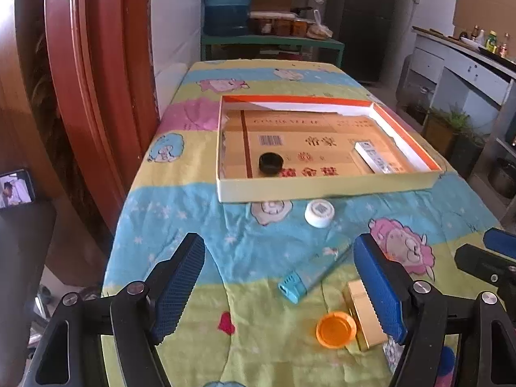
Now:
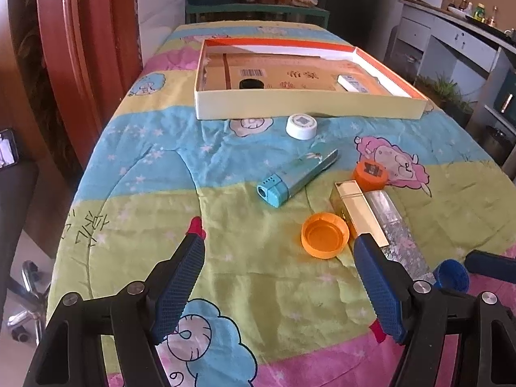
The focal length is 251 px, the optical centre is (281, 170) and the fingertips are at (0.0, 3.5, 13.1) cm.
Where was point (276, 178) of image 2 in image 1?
[296, 278]
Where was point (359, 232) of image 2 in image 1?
[364, 330]
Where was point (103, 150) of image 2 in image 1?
[129, 230]
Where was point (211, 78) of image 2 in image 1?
[230, 147]
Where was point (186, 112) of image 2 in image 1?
[208, 192]
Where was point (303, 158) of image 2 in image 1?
[320, 254]
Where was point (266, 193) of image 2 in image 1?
[286, 291]
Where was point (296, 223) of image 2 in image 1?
[312, 319]
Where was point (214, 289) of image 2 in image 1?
[243, 375]
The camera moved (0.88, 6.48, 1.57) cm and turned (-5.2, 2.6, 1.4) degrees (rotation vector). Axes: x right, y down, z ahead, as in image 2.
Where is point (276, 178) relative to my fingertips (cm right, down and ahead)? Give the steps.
In image 1: (296, 278)
Lens distortion: too large to triangulate
Depth: about 18.5 cm
Right of the camera = (x - centre x) * depth / focal length = (276 - 281) * 18.5 / 251 = -0.4 cm
Down from the camera = (y - centre y) * depth / focal length = (178 - 170) * 18.5 / 251 = 0.6 cm
Offset = (right, down, depth) - fingertips = (-0.4, 0.6, 18.5) - (0.0, 3.5, 13.1) = (-0.4, -2.9, 5.4) cm
Is that point where the fingertips would close? no
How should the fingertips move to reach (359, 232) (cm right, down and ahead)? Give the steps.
In image 1: (364, 330)
Lens distortion: too large to triangulate
Depth: about 14.9 cm
Right of the camera: about 4.9 cm
Down from the camera: about 3.9 cm
Offset = (right, down, depth) - fingertips = (4.9, 3.9, 14.9) - (0.0, 3.5, 13.1) = (4.9, 0.4, 1.8) cm
Is that point where the fingertips would close? no
